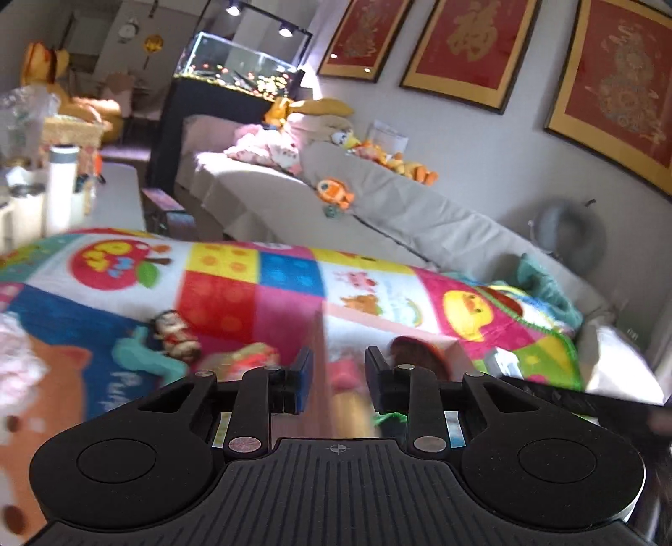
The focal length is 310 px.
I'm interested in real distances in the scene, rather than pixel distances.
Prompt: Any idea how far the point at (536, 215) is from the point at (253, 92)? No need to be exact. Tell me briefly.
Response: Approximately 7 feet.

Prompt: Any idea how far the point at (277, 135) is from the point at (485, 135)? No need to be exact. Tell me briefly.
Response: Approximately 4 feet.

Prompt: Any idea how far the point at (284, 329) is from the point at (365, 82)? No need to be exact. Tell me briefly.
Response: Approximately 6 feet.

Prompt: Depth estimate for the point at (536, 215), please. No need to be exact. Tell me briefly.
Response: I'd say 3 feet.

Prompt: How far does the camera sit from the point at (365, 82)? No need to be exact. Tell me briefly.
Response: Its depth is about 6 feet.

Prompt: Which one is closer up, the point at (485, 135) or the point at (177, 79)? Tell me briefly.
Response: The point at (485, 135) is closest.

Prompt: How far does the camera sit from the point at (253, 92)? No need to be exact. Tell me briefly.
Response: Close to 6 feet.

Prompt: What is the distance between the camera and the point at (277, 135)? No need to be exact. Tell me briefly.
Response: 6 feet, roughly.

